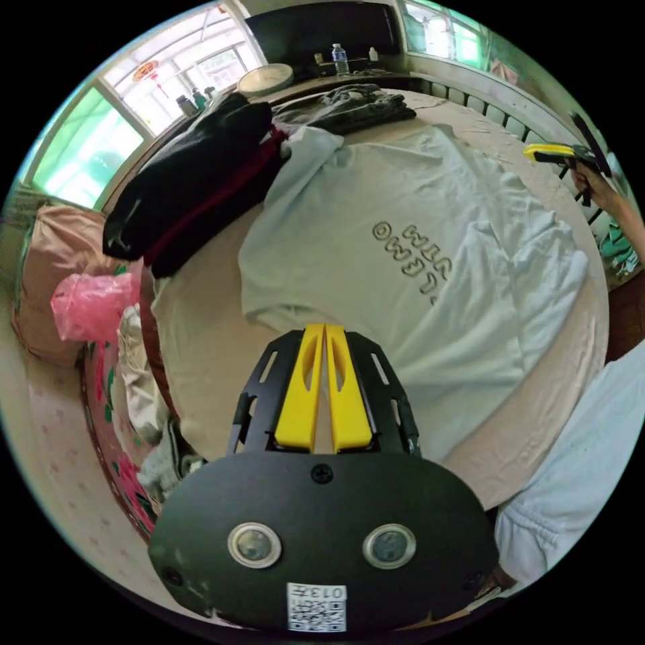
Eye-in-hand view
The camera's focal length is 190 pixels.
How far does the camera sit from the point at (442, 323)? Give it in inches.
Its depth is about 7.7 inches.
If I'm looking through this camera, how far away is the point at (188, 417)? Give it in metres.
Close to 0.243 metres.
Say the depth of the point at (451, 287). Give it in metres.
Estimated at 0.199 metres.
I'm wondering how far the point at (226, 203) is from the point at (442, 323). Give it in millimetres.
Just about 385 millimetres.
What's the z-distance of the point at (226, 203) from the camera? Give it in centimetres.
Maybe 26.6 centimetres.
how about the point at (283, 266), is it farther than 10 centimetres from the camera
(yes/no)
yes
